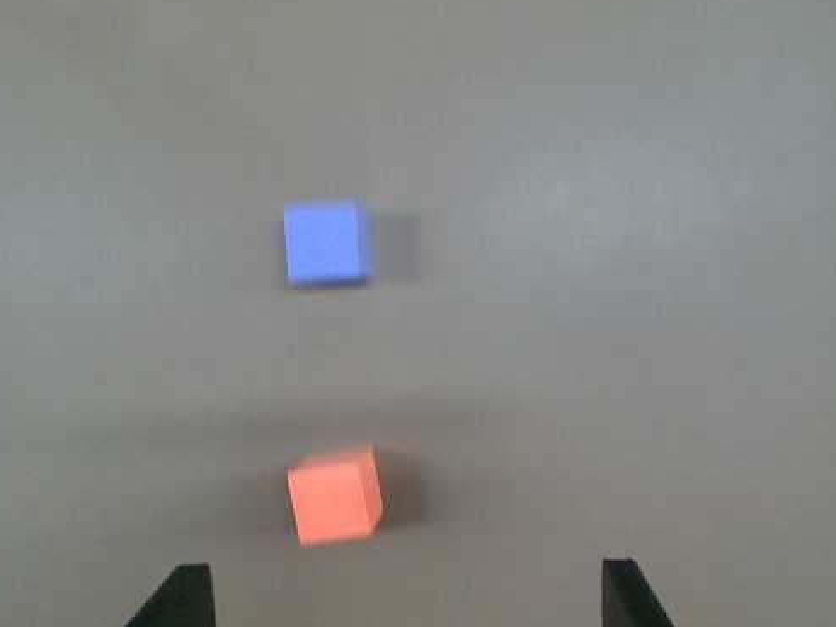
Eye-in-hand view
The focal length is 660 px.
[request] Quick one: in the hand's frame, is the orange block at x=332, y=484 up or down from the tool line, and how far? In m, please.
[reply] down 0.110
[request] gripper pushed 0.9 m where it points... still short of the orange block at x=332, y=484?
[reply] no
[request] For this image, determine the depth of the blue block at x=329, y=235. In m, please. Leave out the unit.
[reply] 0.532
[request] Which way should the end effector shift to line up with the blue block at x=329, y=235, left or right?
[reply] left
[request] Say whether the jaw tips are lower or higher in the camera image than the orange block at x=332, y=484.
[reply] lower
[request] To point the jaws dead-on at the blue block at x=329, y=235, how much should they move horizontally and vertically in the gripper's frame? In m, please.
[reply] left 0.084, up 0.095
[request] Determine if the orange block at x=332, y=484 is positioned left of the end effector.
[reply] yes
